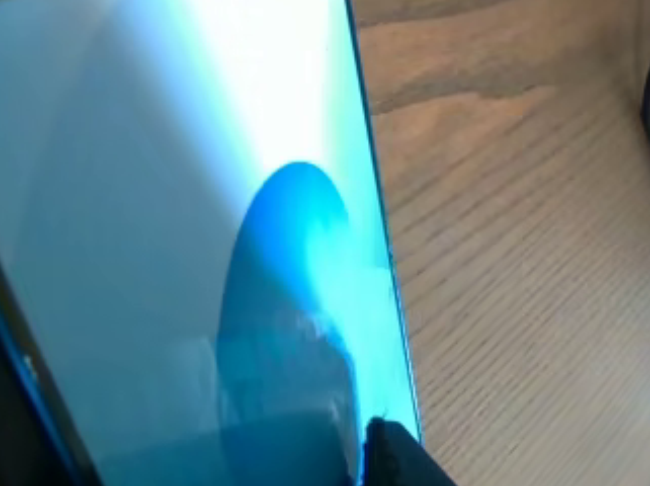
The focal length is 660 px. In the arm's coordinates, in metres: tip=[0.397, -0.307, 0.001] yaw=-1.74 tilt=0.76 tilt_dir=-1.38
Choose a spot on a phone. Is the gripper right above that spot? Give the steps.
Phone: pixel (104, 122)
Spot straight below the gripper: (260, 454)
Gap right in the image ≈ -0.026 m
Gap up in the image ≈ 0.048 m
Image right, in the arm's axes = (cos(yaw), sin(yaw)) = (cos(-1.74), sin(-1.74)) = (-0.168, -0.986)
Image up, in the arm's axes = (-sin(yaw), cos(yaw)) = (0.986, -0.168)
Move = gap right × image right + gap up × image up = -0.026 × (-0.168, -0.986) + 0.048 × (0.986, -0.168) = (0.052, 0.018) m
Target = tip + move = (0.397, -0.307) + (0.052, 0.018) = (0.449, -0.289) m
Distance to move = √(0.052² + 0.018²) = 0.055 m
Lined up (within 0.02 m)? 0.055 ≥ 0.02, so no
